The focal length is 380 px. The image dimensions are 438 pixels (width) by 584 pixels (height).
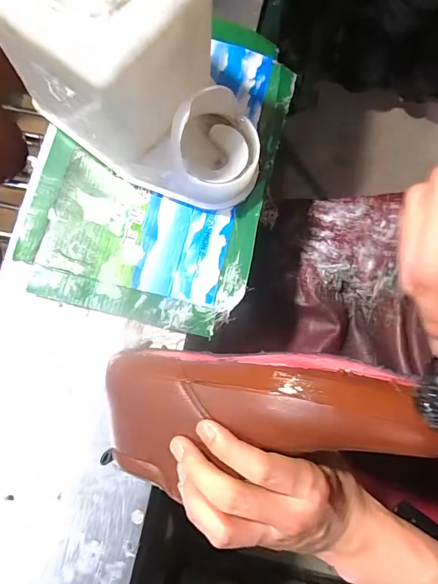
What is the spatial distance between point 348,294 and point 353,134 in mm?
933

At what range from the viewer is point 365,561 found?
304 mm

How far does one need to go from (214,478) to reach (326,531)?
10.1 centimetres

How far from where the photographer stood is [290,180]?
3.989ft

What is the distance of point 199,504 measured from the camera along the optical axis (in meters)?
0.271

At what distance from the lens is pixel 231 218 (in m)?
0.410

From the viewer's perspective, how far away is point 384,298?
1.493ft

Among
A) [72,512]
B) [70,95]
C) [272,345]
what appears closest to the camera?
[70,95]

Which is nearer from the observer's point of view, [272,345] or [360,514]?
[360,514]

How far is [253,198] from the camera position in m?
0.399

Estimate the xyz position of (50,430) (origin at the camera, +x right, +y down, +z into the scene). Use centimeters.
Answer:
(-16.8, 13.7, 38.4)

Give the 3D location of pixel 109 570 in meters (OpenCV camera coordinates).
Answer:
(-0.103, 0.258, 0.369)

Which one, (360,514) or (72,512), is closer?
(360,514)

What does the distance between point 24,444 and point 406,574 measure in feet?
1.139

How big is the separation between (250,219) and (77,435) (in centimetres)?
28.1

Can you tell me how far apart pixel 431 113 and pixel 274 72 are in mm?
1078

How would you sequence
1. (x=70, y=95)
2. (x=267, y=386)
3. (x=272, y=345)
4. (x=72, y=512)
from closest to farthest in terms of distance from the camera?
(x=267, y=386)
(x=70, y=95)
(x=72, y=512)
(x=272, y=345)

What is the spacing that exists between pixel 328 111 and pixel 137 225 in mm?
1072

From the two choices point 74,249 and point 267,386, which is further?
point 74,249

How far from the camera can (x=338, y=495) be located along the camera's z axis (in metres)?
0.294

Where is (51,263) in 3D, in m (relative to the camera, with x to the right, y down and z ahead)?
(-0.174, -0.030, 0.388)

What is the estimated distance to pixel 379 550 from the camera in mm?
301

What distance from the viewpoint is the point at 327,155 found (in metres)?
1.233
